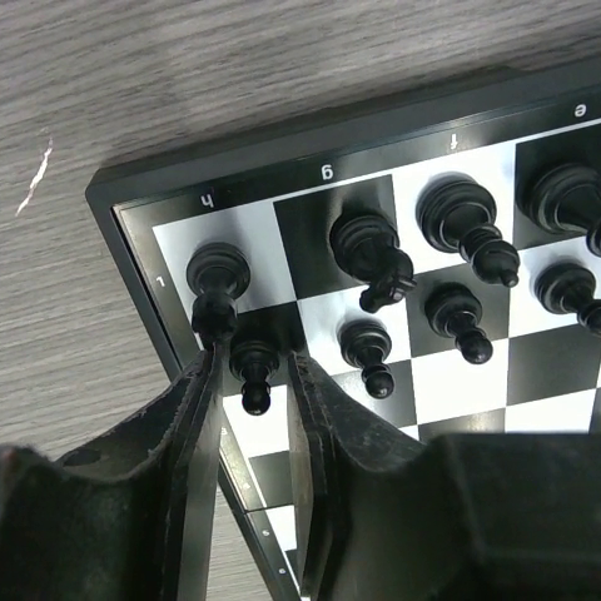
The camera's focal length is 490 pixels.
- Give the depth of the board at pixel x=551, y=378 relative to the camera. Report lengths in centimeters. A rough figure will do.
- 17 centimeters
- can u tell if the board is left or right of gripper
- right
- Determine the left-right offset of the black pawn at pixel x=455, y=312 from the fingertips. Report lengths in centimeters. A rough figure will do.
- right 6 centimeters
